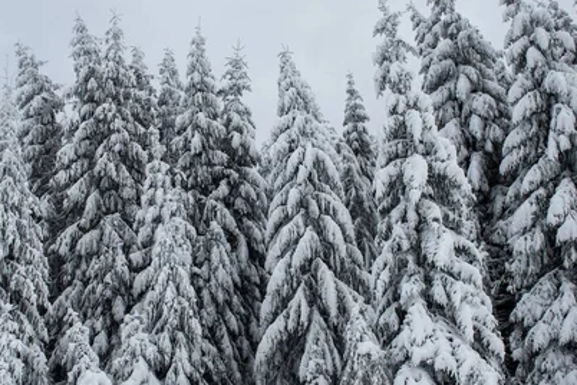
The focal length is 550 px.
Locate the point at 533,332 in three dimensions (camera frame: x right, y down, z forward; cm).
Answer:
(709, 407, 1671)

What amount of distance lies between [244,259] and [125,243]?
482 centimetres

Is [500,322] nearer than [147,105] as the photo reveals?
Yes

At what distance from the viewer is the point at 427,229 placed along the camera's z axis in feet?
51.2

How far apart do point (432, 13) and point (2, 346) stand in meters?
19.3

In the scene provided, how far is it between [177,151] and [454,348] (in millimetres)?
13747

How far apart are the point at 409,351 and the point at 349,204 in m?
11.3

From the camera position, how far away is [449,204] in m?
16.3

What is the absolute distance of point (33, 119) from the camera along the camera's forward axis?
23868 millimetres

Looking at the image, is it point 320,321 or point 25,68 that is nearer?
point 320,321

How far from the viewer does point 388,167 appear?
1608cm

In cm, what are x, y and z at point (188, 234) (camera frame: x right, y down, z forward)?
(-379, 160, 2082)

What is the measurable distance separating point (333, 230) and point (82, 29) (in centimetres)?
1418

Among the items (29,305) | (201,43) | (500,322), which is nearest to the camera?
(29,305)

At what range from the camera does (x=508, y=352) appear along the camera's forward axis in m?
19.1

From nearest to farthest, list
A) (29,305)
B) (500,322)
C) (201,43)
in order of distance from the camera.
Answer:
1. (29,305)
2. (500,322)
3. (201,43)

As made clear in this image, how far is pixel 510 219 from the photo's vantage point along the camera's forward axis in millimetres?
18756

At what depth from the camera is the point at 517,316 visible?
17.6m

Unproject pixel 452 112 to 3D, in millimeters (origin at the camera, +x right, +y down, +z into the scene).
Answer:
(6028, -2942, 20870)

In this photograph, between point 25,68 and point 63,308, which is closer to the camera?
point 63,308

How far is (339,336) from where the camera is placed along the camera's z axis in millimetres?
19634

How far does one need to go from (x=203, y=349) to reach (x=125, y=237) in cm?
516

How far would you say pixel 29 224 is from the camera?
700 inches
